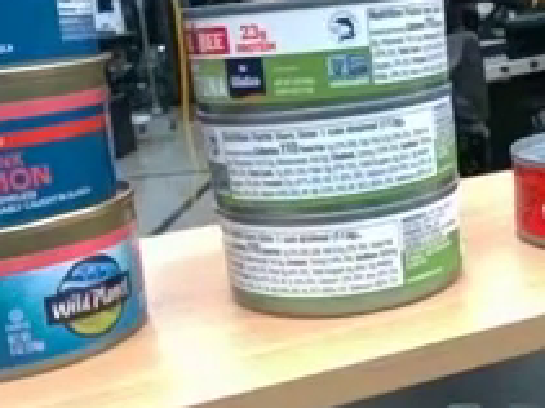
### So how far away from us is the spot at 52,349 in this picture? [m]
The spot at 52,349 appears at a camera distance of 0.259 m.

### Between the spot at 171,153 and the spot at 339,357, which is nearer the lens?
Of the two, the spot at 339,357 and the spot at 171,153, the one nearest the camera is the spot at 339,357.

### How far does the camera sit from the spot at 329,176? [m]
The spot at 329,176 sits 0.259 m from the camera.

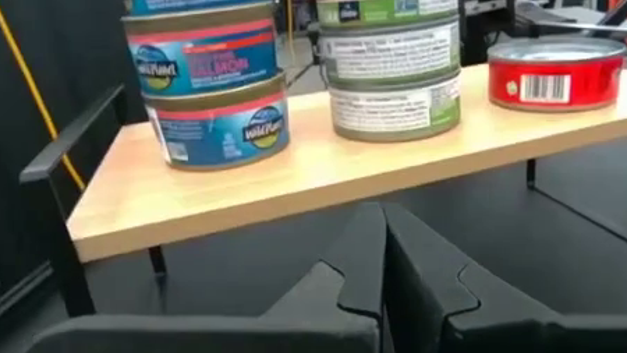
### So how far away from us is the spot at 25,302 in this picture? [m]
The spot at 25,302 appears at a camera distance of 0.408 m.

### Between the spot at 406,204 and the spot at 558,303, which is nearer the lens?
Of the two, the spot at 558,303 and the spot at 406,204, the one nearest the camera is the spot at 558,303.

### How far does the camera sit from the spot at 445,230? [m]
The spot at 445,230 sits 0.446 m from the camera.

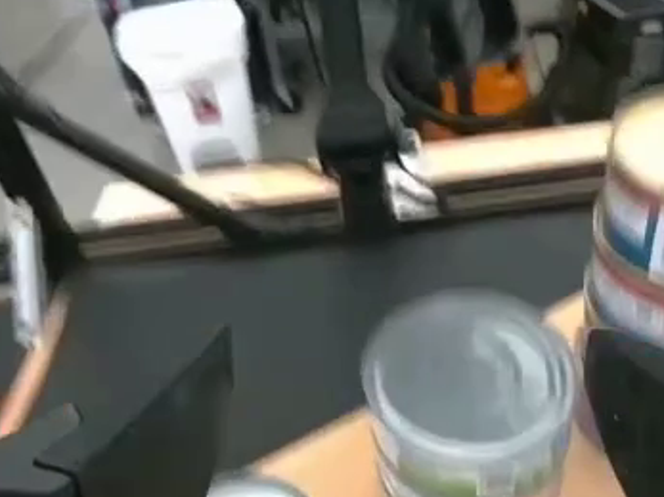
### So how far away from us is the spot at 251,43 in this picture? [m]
The spot at 251,43 appears at a camera distance of 2.752 m.

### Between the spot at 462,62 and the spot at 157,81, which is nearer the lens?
Of the two, the spot at 157,81 and the spot at 462,62, the one nearest the camera is the spot at 462,62.

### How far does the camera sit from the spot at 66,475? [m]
The spot at 66,475 sits 0.058 m from the camera.

